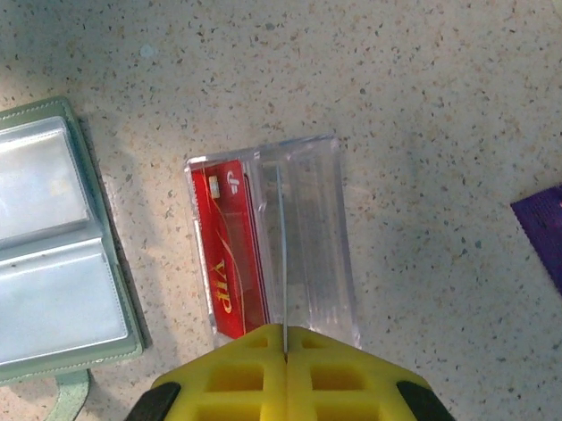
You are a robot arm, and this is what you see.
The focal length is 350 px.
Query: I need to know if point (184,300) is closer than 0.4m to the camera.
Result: yep
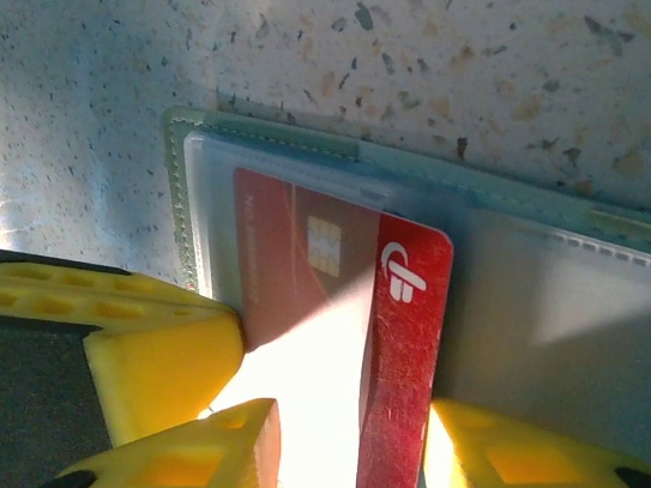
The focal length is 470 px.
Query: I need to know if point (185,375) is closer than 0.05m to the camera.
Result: nope
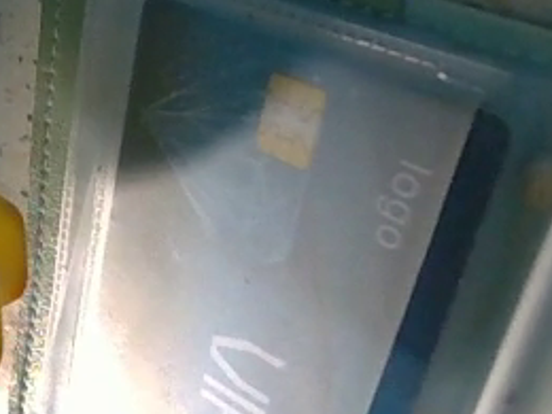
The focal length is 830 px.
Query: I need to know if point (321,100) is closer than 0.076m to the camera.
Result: nope
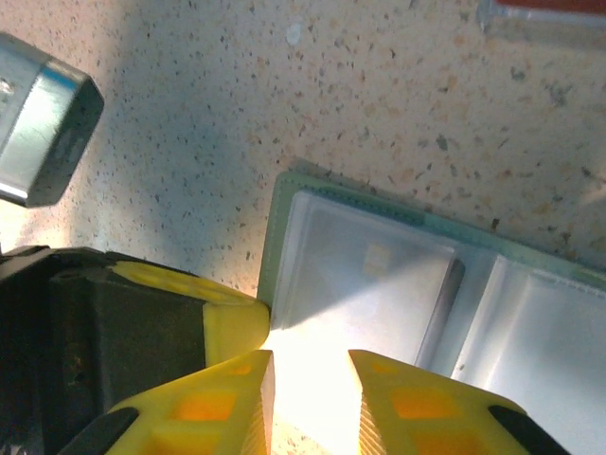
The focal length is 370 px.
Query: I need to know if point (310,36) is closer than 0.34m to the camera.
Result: yep
